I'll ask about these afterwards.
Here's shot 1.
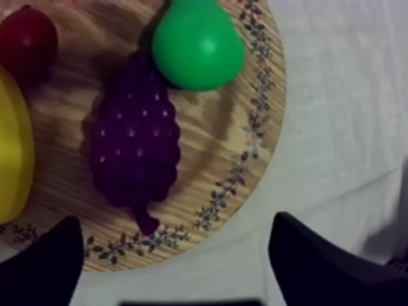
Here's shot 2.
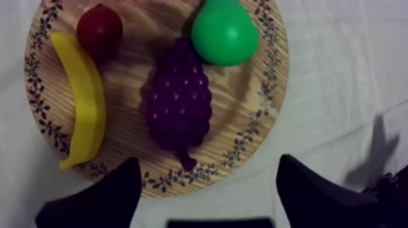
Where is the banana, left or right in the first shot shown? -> left
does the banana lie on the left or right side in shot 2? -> left
